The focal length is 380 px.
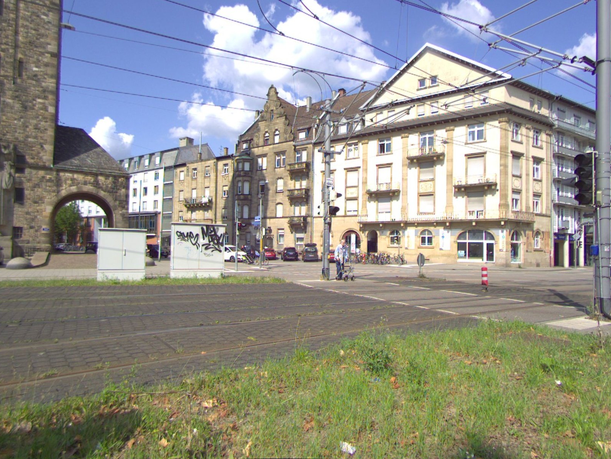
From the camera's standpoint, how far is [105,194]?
95.3ft

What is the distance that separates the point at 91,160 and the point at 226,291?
2478cm

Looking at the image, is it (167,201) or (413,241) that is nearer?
(413,241)

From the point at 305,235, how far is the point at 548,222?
1133 inches

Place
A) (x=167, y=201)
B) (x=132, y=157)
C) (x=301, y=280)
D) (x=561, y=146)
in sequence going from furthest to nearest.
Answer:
(x=132, y=157) → (x=167, y=201) → (x=561, y=146) → (x=301, y=280)

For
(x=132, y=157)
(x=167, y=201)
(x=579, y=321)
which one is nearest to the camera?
(x=579, y=321)

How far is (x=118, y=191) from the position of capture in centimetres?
2950

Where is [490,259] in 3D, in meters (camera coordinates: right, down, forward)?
(19.05, 2.99, 39.98)

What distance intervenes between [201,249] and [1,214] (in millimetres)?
20432

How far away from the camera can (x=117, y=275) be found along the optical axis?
12903 millimetres

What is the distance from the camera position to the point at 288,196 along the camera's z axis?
53203mm

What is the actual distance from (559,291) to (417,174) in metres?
32.4

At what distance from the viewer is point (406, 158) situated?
4443 centimetres

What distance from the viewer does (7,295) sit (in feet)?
28.5

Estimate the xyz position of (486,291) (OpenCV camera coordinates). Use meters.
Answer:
(5.87, 1.93, 12.57)

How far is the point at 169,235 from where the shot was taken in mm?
13739

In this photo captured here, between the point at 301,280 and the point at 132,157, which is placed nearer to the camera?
the point at 301,280

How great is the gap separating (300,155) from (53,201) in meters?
32.7

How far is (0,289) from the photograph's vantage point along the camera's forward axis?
31.8ft

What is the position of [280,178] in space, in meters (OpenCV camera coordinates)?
(-3.66, -7.23, 55.11)

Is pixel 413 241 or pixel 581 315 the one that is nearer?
pixel 581 315

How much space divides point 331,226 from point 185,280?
125 feet

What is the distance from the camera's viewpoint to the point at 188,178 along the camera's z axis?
214 feet
